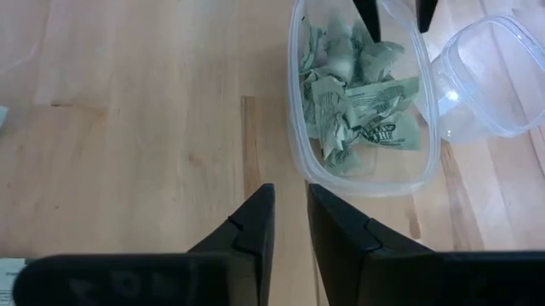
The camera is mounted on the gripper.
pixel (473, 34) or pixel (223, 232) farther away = Pixel (473, 34).
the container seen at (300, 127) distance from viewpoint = 16.7 centimeters.
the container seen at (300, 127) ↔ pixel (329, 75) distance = 5.4 centimeters.
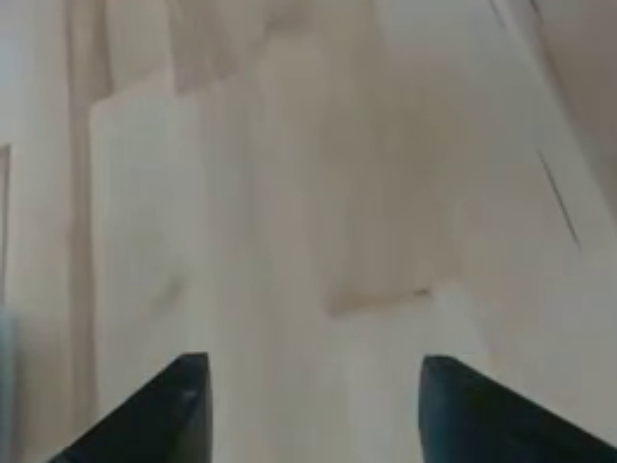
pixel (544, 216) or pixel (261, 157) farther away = Pixel (261, 157).
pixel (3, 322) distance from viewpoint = 29.0 centimeters.
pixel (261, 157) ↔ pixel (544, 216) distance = 10.6 centimeters.
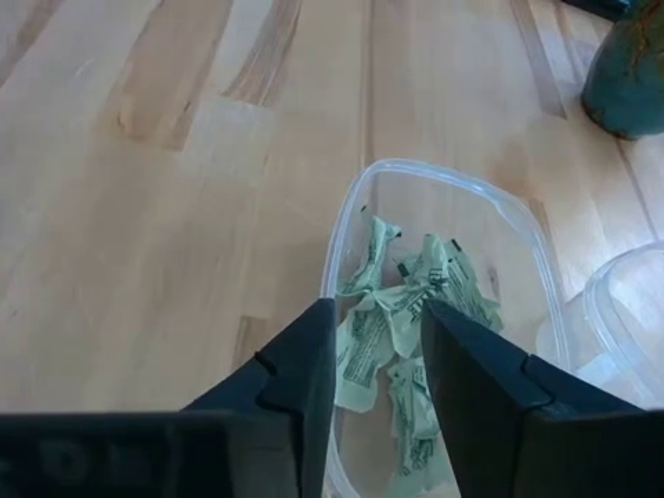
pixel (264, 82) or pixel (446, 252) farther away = Pixel (264, 82).
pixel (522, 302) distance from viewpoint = 23.8 centimeters.
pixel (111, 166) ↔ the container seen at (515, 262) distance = 21.4 centimeters.
